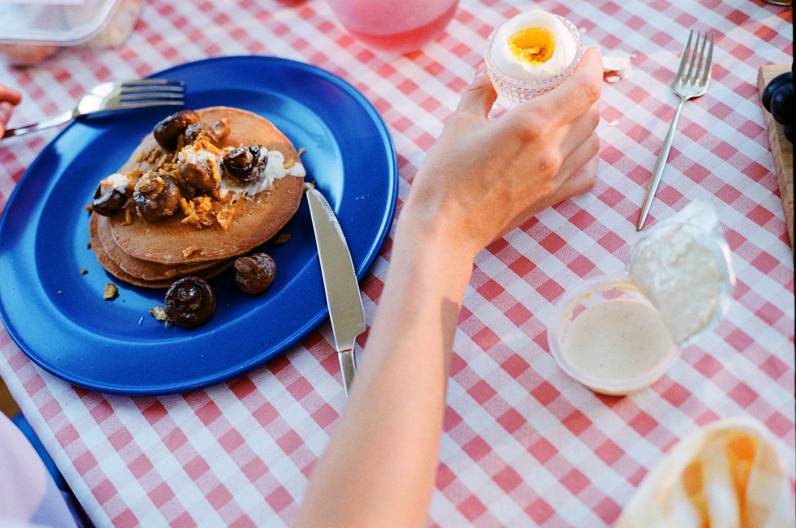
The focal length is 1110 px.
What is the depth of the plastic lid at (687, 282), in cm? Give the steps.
Edges: (656, 224), (721, 318)
Actual span ≈ 5.3 cm
Span in pixels = √((721 − 656)² + (318 − 224)²) = 114 px
Depth = focal length × actual span / span in pixels = 1110 × 5.3 / 114 = 51.6 cm
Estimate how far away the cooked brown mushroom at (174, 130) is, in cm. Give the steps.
Edges: (193, 111), (161, 146)
Actual span ≈ 3.0 cm
Span in pixels = √((193 − 161)² + (146 − 111)²) = 47 px
Depth = focal length × actual span / span in pixels = 1110 × 3.0 / 47 = 70.9 cm
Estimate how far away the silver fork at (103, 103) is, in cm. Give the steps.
Edges: (7, 127), (184, 94)
Actual span ≈ 11.9 cm
Span in pixels = √((184 − 7)² + (127 − 94)²) = 180 px
Depth = focal length × actual span / span in pixels = 1110 × 11.9 / 180 = 73.4 cm
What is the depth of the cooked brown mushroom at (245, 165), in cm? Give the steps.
Edges: (223, 161), (267, 161)
Actual span ≈ 2.6 cm
Span in pixels = 267 − 223 = 44 px
Depth = focal length × actual span / span in pixels = 1110 × 2.6 / 44 = 65.6 cm
